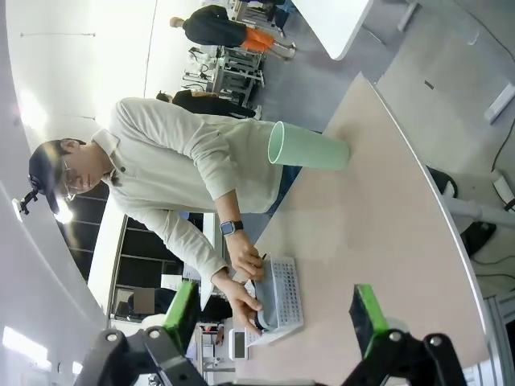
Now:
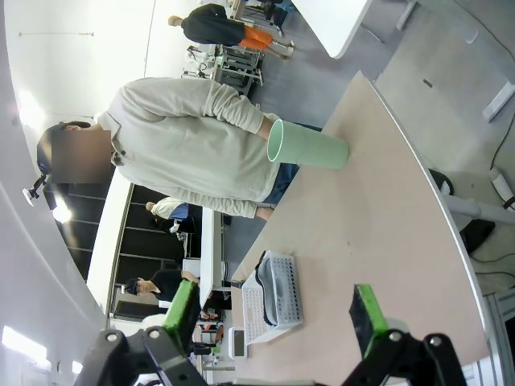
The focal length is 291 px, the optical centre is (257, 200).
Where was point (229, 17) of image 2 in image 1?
[231, 18]
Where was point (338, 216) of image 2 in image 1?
[339, 218]
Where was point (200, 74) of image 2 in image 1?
[202, 75]
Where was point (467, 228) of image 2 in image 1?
[468, 230]
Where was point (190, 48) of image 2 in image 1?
[191, 49]
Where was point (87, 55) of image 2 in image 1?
[88, 55]
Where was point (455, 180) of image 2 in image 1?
[457, 181]
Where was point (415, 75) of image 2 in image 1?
[417, 76]
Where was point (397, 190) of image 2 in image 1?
[398, 193]
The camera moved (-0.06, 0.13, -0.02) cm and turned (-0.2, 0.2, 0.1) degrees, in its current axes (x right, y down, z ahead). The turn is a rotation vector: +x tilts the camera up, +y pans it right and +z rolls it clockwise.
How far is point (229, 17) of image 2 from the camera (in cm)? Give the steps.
Same point in image 1: (231, 18)
Lens distortion: too large to triangulate
Depth ≈ 359.3 cm
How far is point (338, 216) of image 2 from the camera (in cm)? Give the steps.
Same point in image 1: (339, 218)
Lens distortion: small
Without the rotation = (339, 218) rotated by (0.2, -0.2, -0.1) degrees = (338, 217)
Shift in y = 217 − 216 = 1 px, too small to triangulate
Depth ≈ 60.5 cm
